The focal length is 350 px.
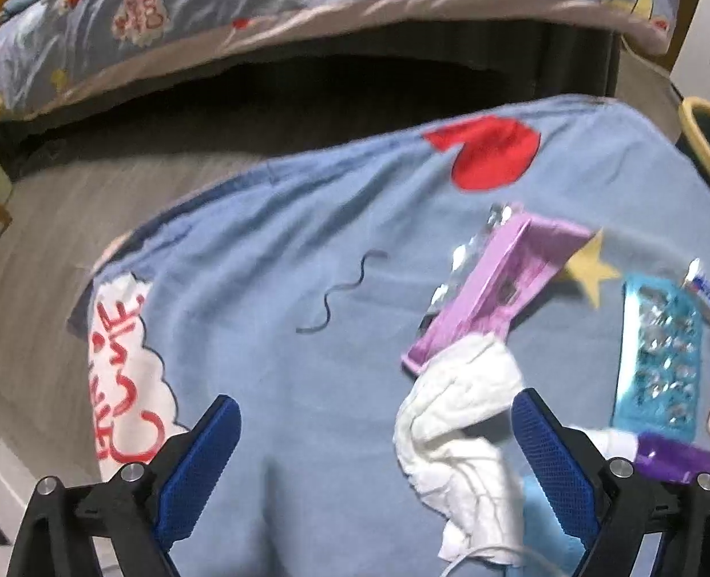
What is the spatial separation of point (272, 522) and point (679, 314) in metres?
0.251

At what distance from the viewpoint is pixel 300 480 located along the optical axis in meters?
0.140

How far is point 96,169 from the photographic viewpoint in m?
0.664

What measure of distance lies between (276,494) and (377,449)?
0.052m

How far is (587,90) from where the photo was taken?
370 millimetres

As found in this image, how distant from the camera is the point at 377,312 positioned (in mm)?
174

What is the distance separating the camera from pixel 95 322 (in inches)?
7.19

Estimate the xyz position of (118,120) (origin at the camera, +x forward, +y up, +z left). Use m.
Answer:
(0.754, 0.482, 0.682)

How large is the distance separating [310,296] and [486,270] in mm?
87

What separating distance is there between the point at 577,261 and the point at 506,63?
0.391 meters

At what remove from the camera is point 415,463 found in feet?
0.431

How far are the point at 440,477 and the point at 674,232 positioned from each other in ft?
0.791

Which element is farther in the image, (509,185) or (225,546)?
(509,185)

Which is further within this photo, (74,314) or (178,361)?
(74,314)

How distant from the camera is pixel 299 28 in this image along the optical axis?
0.386 metres

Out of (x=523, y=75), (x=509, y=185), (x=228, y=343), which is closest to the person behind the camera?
(x=228, y=343)

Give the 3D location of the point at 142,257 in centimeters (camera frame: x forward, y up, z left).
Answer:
(19.9, 2.1, 13.9)

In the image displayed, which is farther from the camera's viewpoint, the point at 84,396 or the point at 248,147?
the point at 248,147

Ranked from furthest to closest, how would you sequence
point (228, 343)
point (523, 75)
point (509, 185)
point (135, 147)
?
1. point (135, 147)
2. point (523, 75)
3. point (509, 185)
4. point (228, 343)

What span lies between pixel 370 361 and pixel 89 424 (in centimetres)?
50.0

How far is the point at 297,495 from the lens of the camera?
0.448ft

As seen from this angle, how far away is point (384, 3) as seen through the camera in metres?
0.326

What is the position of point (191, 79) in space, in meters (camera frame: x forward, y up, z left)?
(0.554, 0.415, 0.330)
